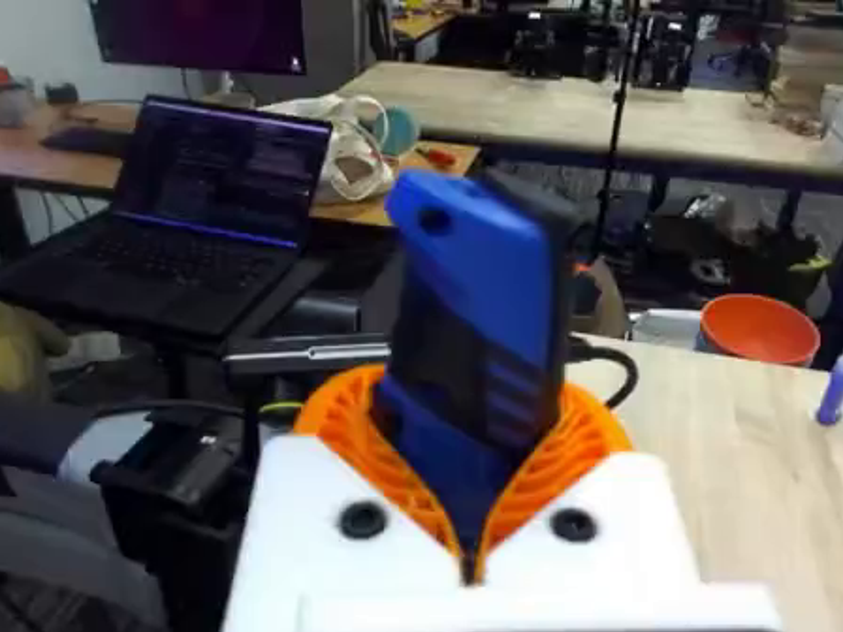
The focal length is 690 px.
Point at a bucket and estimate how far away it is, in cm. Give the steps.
Location: (751, 328)
Opposite edges: (703, 317), (819, 339)
Span in pixels = √((819 - 703)² + (339 - 317)²) = 118 px
Physical span ≈ 14.9 cm
Depth = focal length · physical span / span in pixels = 690 · 14.9 / 118 = 87.1 cm
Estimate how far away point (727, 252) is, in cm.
241.5
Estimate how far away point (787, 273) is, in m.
2.29
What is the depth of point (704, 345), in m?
0.90
